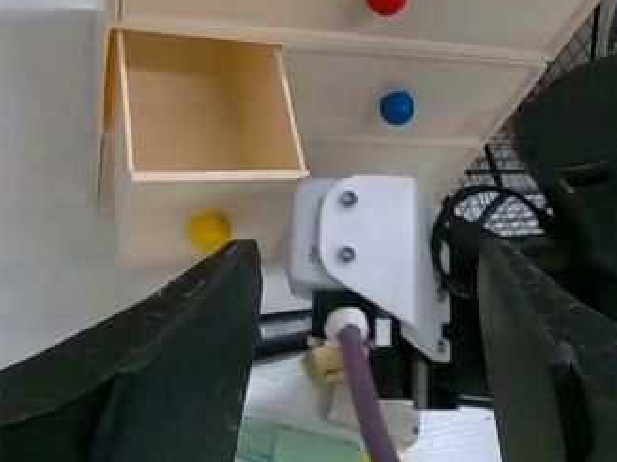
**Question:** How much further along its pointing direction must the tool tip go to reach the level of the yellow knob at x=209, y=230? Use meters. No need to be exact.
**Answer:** 0.10 meters.

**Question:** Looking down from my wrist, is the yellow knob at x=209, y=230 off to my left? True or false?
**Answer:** True.

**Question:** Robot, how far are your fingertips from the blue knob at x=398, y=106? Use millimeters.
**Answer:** 258 millimeters.

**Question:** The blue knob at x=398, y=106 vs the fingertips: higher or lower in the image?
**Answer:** Higher.

